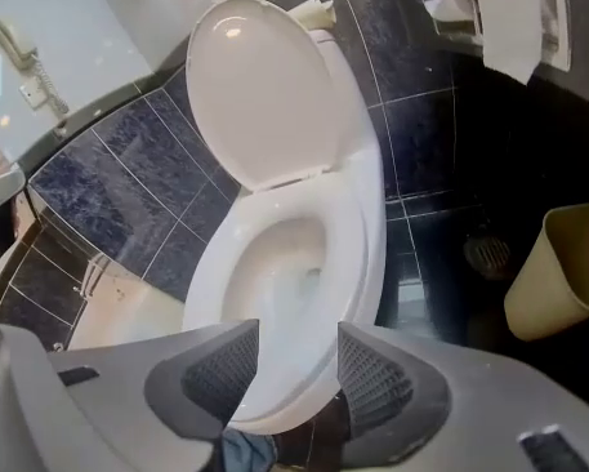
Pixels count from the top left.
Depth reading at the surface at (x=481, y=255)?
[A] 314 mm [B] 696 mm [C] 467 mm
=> C
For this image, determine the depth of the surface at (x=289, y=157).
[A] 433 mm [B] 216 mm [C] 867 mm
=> A
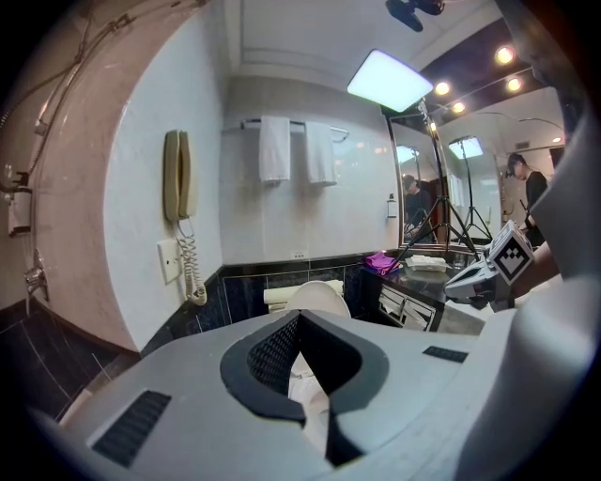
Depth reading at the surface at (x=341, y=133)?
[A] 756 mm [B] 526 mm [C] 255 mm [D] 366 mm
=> A
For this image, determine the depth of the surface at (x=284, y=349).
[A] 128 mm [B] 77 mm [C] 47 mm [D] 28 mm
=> B
